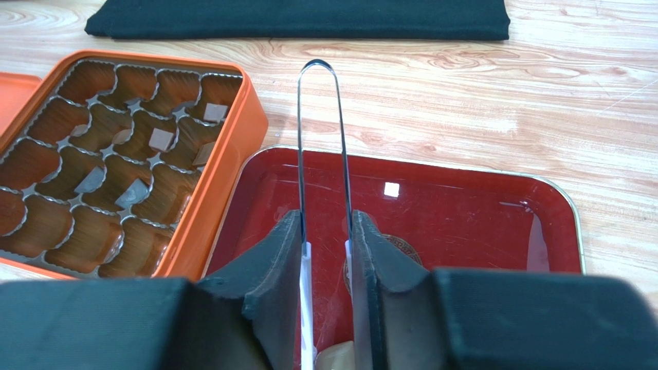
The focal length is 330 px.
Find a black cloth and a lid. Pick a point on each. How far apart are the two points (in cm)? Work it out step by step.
Black cloth: pixel (437, 19), depth ≈ 32.6 cm
Lid: pixel (19, 85), depth ≈ 36.8 cm
Difference across the image ≈ 45.7 cm
Depth difference = 36.8 - 32.6 = 4.2 cm
Distance = √(difference across the image² + depth difference²) = √(45.7² + 4.2²) = 45.9 cm
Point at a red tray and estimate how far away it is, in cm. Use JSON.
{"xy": [485, 219], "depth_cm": 24.1}
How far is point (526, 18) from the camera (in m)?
0.328
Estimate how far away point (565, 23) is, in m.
0.318
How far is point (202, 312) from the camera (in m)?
0.042
